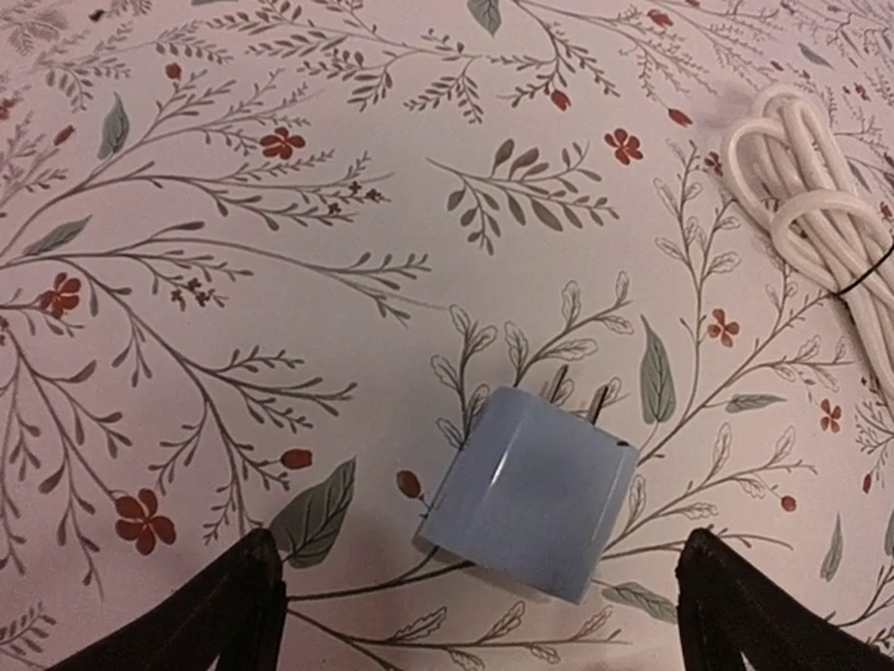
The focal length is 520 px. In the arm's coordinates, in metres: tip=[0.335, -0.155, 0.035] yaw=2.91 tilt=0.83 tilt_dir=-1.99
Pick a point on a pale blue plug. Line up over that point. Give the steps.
Pale blue plug: pixel (529, 497)
Spot straight below the gripper: (468, 559)
Gap right in the picture ≈ 0.014 m
Gap up in the picture ≈ 0.015 m
Picture right, in the arm's axes = (cos(yaw), sin(yaw)) = (cos(2.91), sin(2.91)) = (-0.973, 0.230)
Picture up, in the arm's axes = (-sin(yaw), cos(yaw)) = (-0.230, -0.973)
Move = gap right × picture right + gap up × picture up = 0.014 × (-0.973, 0.230) + 0.015 × (-0.230, -0.973) = (-0.017, -0.011) m
Target = tip + move = (0.335, -0.155) + (-0.017, -0.011) = (0.318, -0.166) m
Length of the move = √((-0.017)² + (-0.011)²) = 0.02025 m
Already lined up (within 0.02 m)? 0.02025 ≥ 0.02, so no
